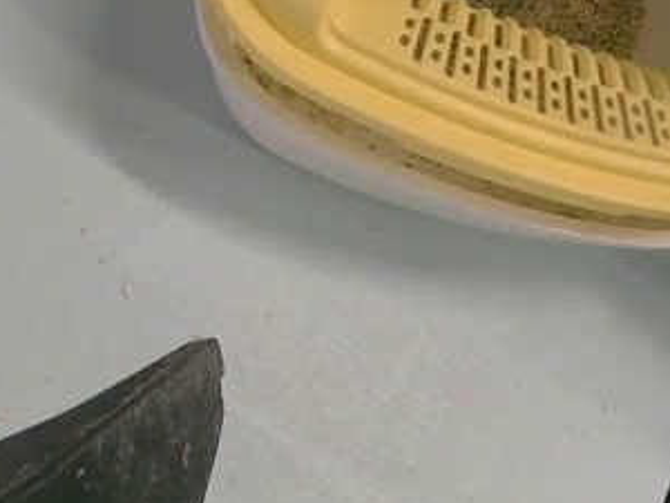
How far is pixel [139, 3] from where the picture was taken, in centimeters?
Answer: 41.5 cm
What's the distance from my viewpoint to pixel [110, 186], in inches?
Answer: 15.4 in
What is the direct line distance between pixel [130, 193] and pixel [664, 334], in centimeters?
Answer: 28.8 cm
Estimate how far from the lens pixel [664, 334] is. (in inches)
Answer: 18.4 in
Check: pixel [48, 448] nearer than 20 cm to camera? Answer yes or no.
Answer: Yes
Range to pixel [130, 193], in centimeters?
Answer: 39.2 cm
